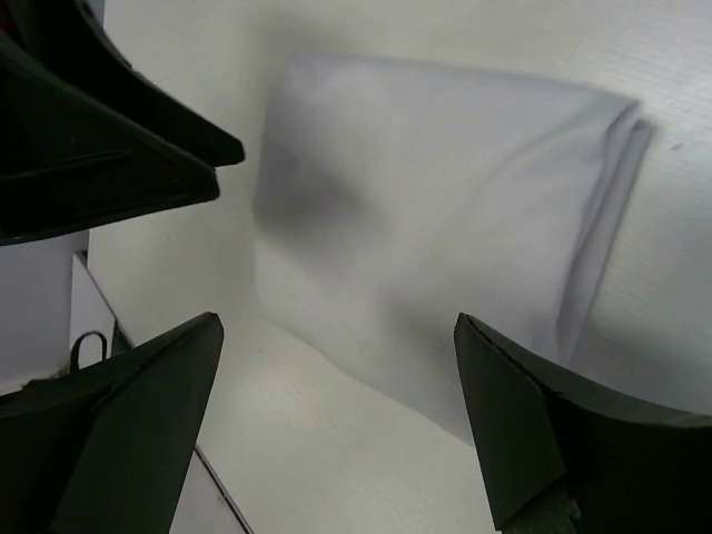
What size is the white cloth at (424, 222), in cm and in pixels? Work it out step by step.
Actual size ≈ 21.4 cm
Edge pixels: (369, 384), (476, 71)
Size in pixels = √((476 - 369)² + (384 - 71)²) = 331 px
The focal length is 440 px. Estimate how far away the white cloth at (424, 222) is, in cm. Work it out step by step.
Depth = focal length · actual size / size in pixels = 440 · 21.4 / 331 = 28.4 cm
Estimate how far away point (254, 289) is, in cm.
40.2
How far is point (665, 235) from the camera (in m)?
0.187
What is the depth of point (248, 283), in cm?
40.6
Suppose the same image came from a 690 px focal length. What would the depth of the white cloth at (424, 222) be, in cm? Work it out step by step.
Depth = focal length · actual size / size in pixels = 690 · 21.4 / 331 = 44.6 cm
